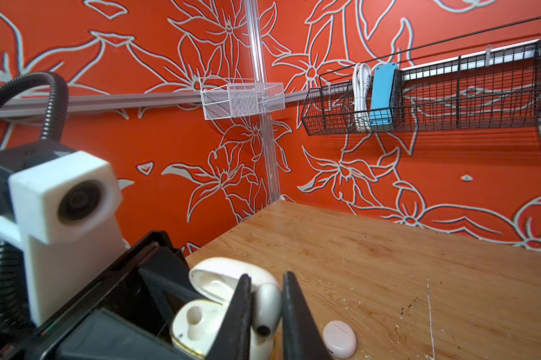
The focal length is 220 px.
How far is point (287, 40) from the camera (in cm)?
76.7
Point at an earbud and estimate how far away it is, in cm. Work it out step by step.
Location: (266, 294)
Endpoints: (265, 337), (268, 283)
Span in the image = sqrt((268 - 265)**2 + (337 - 283)**2) = 54 px
Real span ~ 1.9 cm
Depth = focal length * real span / span in the image = 220 * 1.9 / 54 = 7.7 cm
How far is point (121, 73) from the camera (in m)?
0.531
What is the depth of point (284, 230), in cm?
69.3
